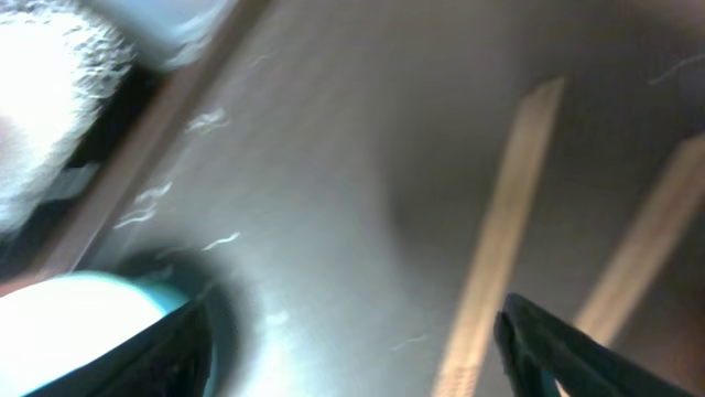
How far should the hand move laterally to line up with the light-blue bowl seen at (76, 330) (centimeters)? left by 14.9 cm
How far forward until the jaws are level with the light-blue bowl seen at (76, 330) (centimeters)? about 7.2 cm
To point my fingers straight at the light-blue bowl seen at (76, 330), up or down in my image? down
